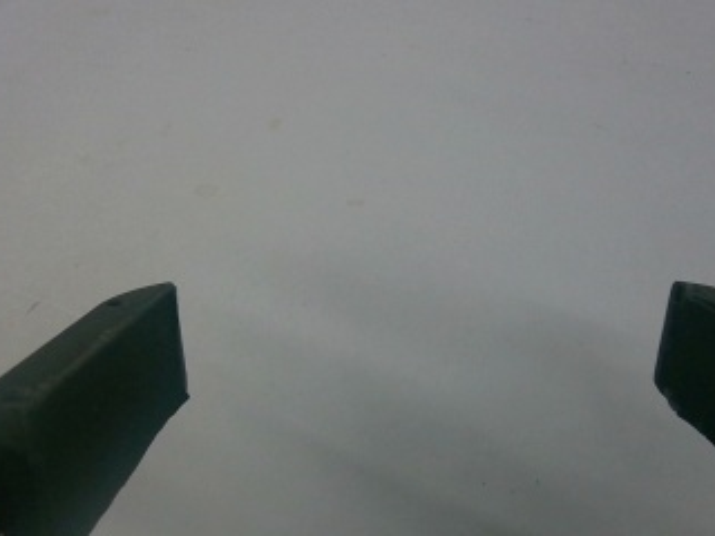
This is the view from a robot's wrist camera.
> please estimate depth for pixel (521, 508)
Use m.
Around 0.121 m
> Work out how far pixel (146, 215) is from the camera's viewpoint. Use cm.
Around 19.4 cm
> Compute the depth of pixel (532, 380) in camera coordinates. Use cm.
Around 13.9 cm
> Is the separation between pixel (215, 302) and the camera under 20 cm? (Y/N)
Y
